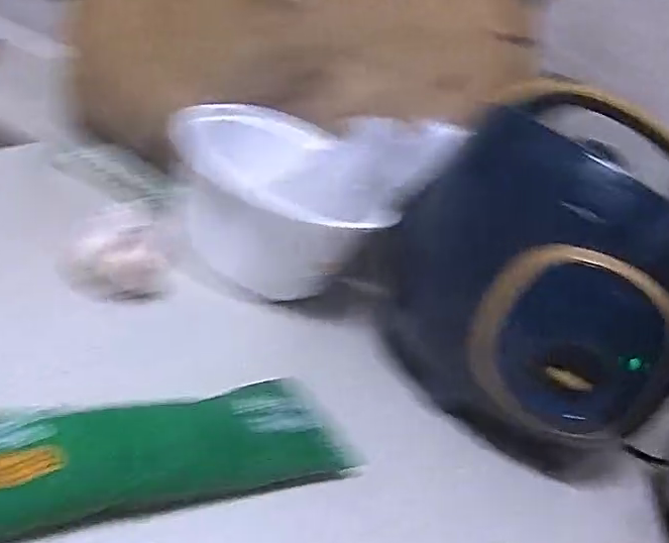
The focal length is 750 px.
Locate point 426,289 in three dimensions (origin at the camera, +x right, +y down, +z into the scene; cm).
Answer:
(5.6, 1.0, 46.0)

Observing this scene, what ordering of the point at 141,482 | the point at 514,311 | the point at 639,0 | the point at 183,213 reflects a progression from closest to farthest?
the point at 141,482 → the point at 514,311 → the point at 183,213 → the point at 639,0

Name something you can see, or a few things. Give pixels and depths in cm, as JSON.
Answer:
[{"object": "dark blue cooker", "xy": [557, 284], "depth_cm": 40.5}, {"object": "green wrapper", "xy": [22, 480], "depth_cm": 23.5}]

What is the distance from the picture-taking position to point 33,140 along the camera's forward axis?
0.664m

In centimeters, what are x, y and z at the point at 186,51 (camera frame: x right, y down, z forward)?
(-12.1, -18.8, 61.0)

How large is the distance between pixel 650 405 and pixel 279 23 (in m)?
0.406

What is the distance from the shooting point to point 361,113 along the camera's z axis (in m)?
0.583

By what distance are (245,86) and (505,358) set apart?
0.317 m

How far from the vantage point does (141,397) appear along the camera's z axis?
0.356m

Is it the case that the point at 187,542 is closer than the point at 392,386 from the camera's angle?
Yes

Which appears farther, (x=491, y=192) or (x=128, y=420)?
(x=491, y=192)

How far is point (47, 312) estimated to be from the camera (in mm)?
389

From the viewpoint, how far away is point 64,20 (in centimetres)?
67.3

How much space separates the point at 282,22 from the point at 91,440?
1.402 feet

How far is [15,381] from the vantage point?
317 mm

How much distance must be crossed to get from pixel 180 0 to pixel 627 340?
1.489 feet

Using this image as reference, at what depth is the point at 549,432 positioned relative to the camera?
42.6cm

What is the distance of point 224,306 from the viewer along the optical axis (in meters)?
0.506
